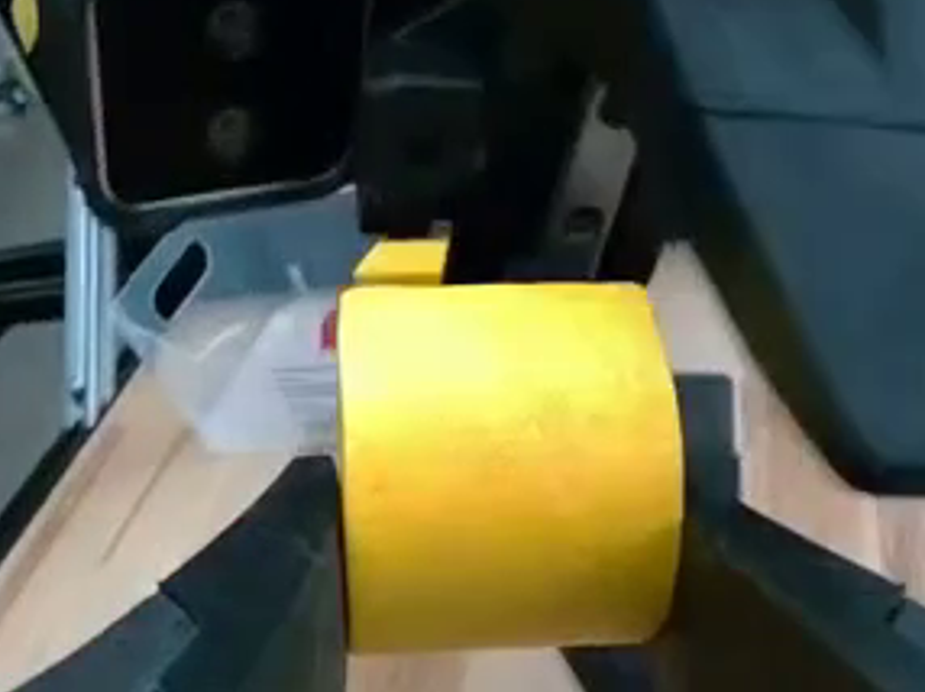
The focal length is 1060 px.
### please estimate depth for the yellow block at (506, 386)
93 mm.

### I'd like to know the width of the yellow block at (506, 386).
29 mm.

